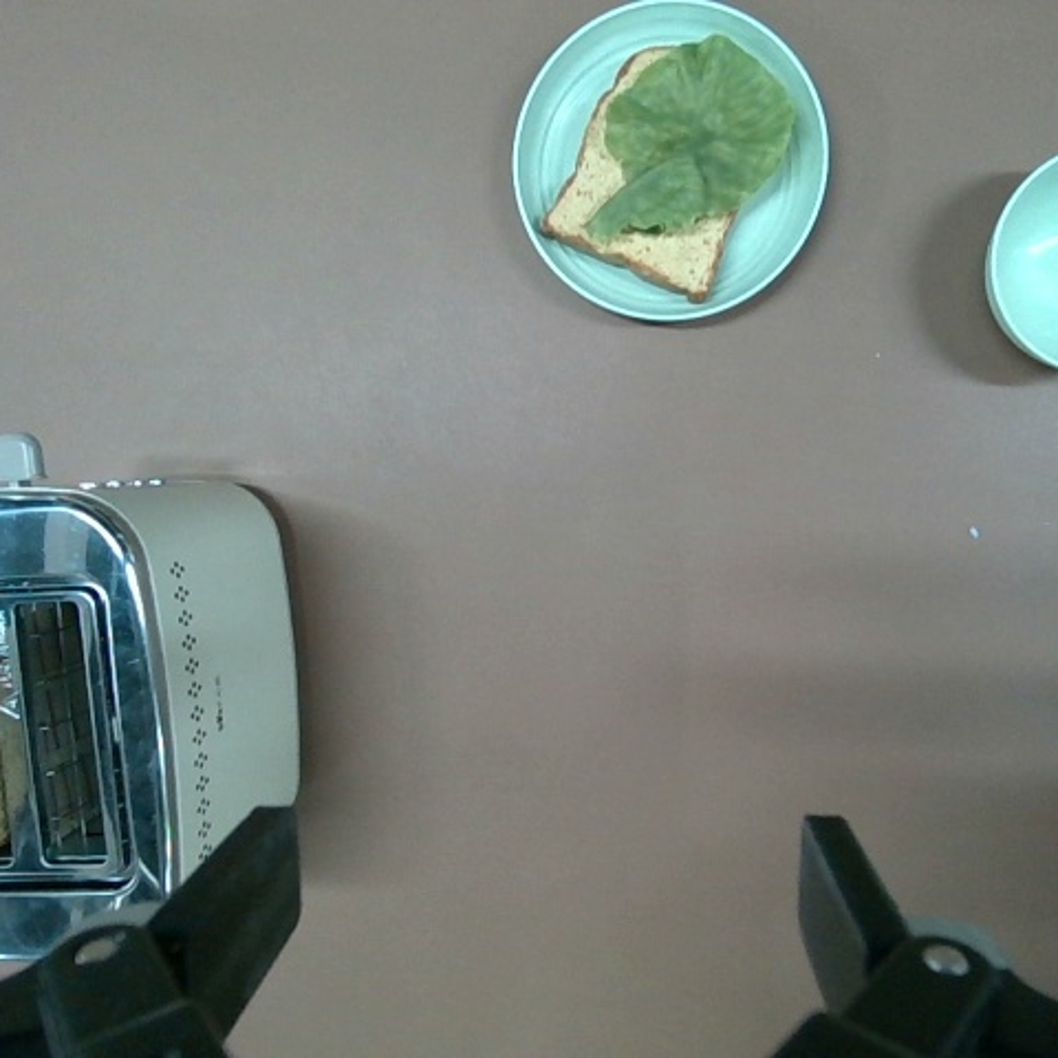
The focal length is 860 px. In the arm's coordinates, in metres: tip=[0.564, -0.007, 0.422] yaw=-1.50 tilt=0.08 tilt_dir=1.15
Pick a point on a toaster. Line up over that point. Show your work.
Toaster: pixel (115, 706)
Going straight down, the gripper lands at: (631, 596)
Error right in the picture: about -0.260 m
Error up in the picture: about -0.033 m
Picture right, in the arm's axes = (cos(yaw), sin(yaw)) = (cos(-1.50), sin(-1.50)) = (0.071, -0.997)
Picture up, in the arm's axes = (-sin(yaw), cos(yaw)) = (0.997, 0.071)
Move = error right * picture right + error up * picture up = -0.260 * (0.071, -0.997) + (-0.033) * (0.997, 0.071) = (-0.051, 0.257) m
New position = tip + move = (0.564, -0.007) + (-0.051, 0.257) = (0.513, 0.250) m
Length of the move = sqrt((-0.051)^2 + 0.257^2) = 0.262 m
Already lined up (within 0.02 m)? 0.262 >= 0.02, so no
